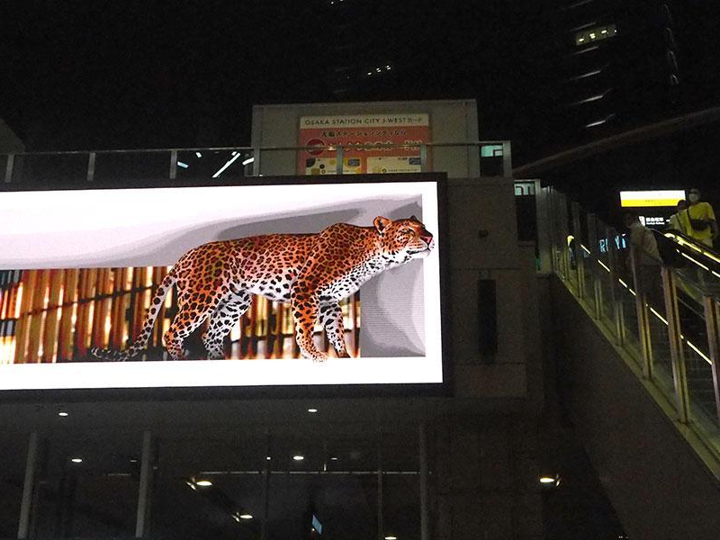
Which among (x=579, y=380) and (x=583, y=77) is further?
(x=583, y=77)

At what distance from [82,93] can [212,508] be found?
9993 millimetres

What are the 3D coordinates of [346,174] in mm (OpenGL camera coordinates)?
(-154, 1134, -10054)

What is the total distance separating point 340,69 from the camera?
2989cm

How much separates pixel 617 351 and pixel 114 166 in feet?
20.6

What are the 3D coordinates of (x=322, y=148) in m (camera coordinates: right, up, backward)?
(-0.47, 1.51, -10.61)

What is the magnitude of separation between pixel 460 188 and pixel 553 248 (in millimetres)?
1887

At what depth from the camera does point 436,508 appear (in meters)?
9.75

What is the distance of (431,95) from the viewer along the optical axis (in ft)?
93.0

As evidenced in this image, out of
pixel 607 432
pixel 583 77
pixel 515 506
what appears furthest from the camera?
pixel 583 77

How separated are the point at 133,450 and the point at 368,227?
170 inches

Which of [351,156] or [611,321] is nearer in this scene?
[611,321]

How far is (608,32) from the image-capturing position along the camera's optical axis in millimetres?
28292

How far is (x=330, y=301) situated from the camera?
939 cm

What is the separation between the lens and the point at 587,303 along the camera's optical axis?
927 cm

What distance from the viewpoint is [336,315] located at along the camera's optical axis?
9.28 m

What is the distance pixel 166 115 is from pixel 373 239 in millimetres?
9496

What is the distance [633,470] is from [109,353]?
5.53 metres

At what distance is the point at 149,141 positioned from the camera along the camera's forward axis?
17205mm

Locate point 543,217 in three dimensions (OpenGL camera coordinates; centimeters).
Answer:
(240, 69, -1113)

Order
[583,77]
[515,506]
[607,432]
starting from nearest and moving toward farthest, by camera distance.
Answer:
[607,432] → [515,506] → [583,77]

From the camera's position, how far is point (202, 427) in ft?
34.3

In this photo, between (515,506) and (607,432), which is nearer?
(607,432)
